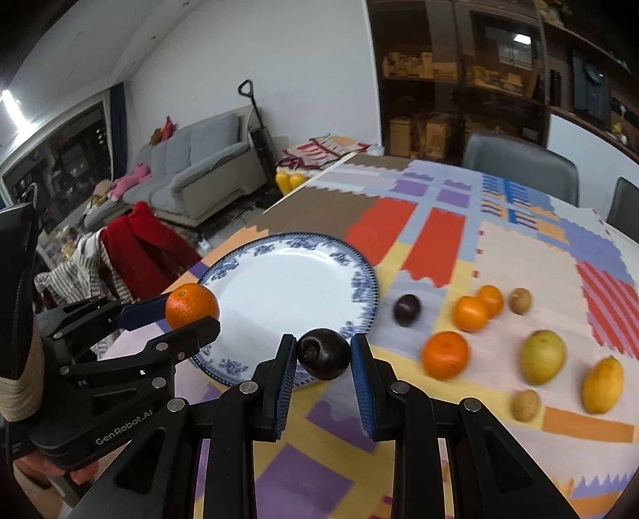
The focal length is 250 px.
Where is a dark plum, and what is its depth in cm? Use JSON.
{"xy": [322, 352], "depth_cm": 11.2}
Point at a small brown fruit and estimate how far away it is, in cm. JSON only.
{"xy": [520, 300], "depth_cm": 19.9}
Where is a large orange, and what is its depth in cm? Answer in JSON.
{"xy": [191, 302], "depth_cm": 15.2}
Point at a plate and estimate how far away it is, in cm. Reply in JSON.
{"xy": [296, 283], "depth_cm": 28.4}
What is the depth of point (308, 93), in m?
1.435
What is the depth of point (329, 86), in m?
1.330
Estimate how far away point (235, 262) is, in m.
0.318
